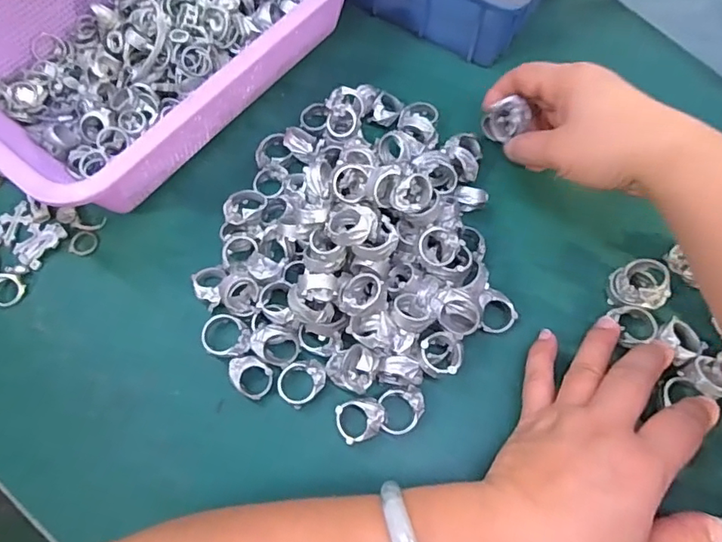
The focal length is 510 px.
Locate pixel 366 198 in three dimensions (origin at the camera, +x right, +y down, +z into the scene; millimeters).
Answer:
(3, -46, 317)

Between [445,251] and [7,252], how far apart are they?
30.1 cm

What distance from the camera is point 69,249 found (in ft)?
1.139

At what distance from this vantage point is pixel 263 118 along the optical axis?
399mm

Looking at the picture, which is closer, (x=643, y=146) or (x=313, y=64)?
(x=643, y=146)

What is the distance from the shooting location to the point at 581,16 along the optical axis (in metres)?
0.436

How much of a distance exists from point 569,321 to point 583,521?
0.129m

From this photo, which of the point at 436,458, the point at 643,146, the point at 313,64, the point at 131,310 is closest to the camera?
the point at 643,146

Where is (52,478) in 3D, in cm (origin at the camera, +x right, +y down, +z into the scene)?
(-18.4, 12.2, 30.4)

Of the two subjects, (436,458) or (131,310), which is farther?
(131,310)

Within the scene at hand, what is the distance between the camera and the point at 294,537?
0.803 ft

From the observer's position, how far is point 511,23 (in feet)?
1.258

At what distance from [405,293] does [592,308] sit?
124 millimetres

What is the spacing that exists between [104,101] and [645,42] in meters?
0.436

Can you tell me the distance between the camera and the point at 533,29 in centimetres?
42.5

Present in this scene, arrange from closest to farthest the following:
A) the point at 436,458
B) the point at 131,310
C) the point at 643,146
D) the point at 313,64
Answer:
the point at 643,146, the point at 436,458, the point at 131,310, the point at 313,64

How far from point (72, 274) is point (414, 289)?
234 millimetres

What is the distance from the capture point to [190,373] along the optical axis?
324mm

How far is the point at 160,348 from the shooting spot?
328 millimetres

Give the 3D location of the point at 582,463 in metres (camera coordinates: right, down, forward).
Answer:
(0.101, 0.087, 0.255)

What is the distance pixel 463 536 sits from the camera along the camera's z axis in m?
0.242

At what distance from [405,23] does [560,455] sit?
33.8 cm

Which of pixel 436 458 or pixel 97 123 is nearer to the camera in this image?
pixel 436 458
